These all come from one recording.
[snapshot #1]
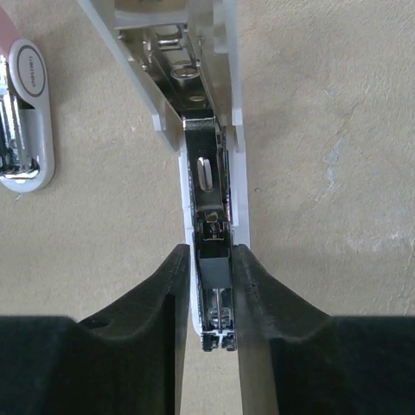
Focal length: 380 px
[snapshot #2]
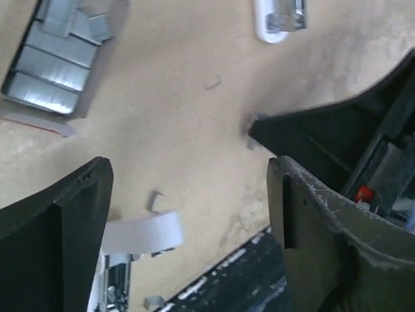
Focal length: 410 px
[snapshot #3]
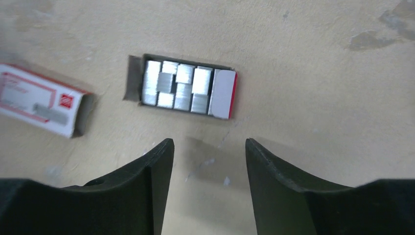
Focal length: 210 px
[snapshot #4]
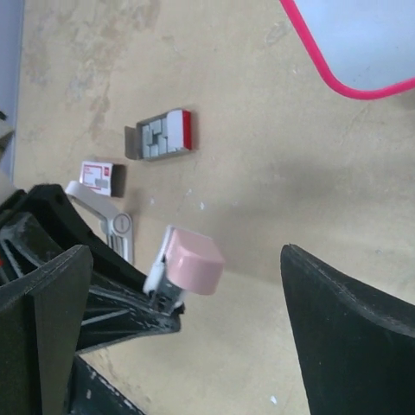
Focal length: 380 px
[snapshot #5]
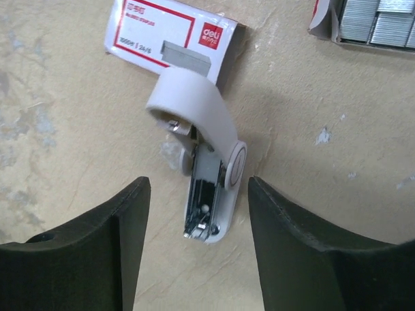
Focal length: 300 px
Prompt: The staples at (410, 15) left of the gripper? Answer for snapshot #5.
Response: No

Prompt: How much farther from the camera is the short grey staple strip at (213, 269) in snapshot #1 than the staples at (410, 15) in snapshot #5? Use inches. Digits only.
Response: 1.5

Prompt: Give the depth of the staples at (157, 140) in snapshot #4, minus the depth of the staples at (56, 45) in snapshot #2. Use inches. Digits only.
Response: 6.6

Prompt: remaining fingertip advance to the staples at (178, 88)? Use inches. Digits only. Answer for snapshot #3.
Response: 1.5

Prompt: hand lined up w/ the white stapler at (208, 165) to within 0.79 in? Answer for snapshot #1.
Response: No

